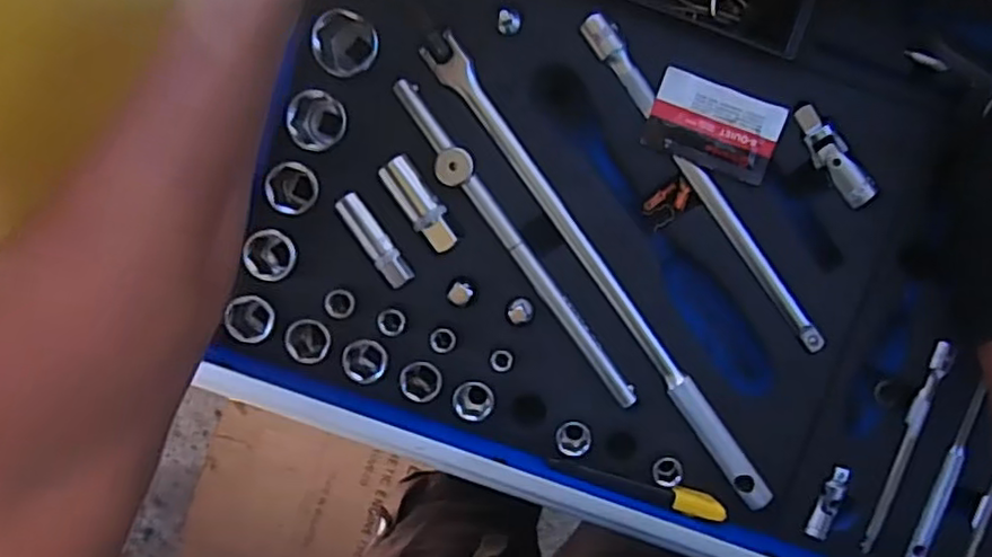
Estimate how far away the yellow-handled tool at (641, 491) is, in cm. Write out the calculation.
Opposite edges: (545, 460), (726, 520)
True size across the line of sight ≈ 12.1 cm
Apparent size = sqrt((726 - 545)^2 + (520 - 460)^2) = 191 px
Focal length ≈ 710 px
Distance = focal length * true size / apparent size = 710 * 12.1 / 191 = 45.0 cm
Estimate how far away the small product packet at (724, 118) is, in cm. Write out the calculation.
Opposite edges: (652, 103), (774, 150)
True size across the line of sight ≈ 8.1 cm
Apparent size = sqrt((774 - 652)^2 + (150 - 103)^2) = 131 px
Distance = focal length * true size / apparent size = 710 * 8.1 / 131 = 43.9 cm
